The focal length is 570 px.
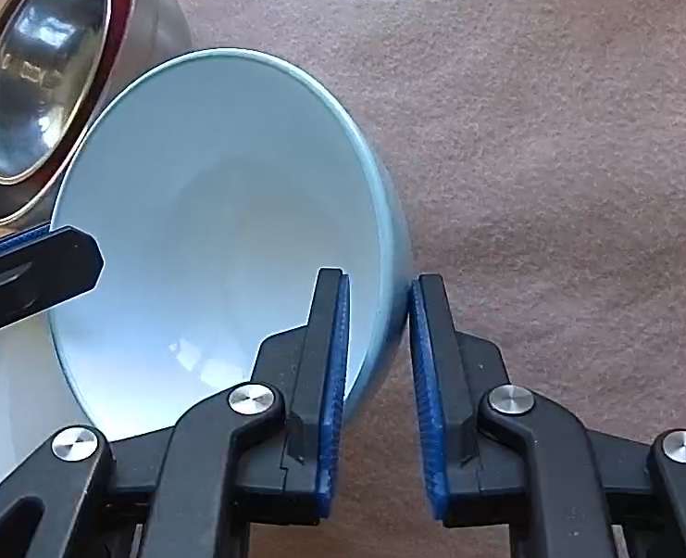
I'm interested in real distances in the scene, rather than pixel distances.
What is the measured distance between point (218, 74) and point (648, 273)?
0.458 feet

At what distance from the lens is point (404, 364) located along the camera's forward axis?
0.644ft

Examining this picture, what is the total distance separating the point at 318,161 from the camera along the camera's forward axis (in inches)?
5.40

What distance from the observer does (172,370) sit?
0.162m

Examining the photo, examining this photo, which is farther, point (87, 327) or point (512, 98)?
point (512, 98)

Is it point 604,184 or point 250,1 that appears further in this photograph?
point 250,1

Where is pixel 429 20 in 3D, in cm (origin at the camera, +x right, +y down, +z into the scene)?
(3.3, -9.8, 20.1)

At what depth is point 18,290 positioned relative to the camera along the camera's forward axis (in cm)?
13.2

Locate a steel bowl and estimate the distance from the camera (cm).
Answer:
(34, 85), 24.8 cm

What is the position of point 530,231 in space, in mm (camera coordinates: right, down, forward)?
(61, -14, 179)

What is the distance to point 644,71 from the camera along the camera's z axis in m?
0.162

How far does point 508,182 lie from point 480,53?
5.0 cm

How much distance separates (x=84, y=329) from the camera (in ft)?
0.509

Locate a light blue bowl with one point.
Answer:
(219, 208)

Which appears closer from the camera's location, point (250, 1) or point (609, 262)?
point (609, 262)

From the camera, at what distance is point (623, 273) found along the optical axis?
0.165 m

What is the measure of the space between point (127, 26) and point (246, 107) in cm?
8.2

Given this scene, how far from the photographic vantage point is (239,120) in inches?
5.66

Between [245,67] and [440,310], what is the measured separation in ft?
0.243
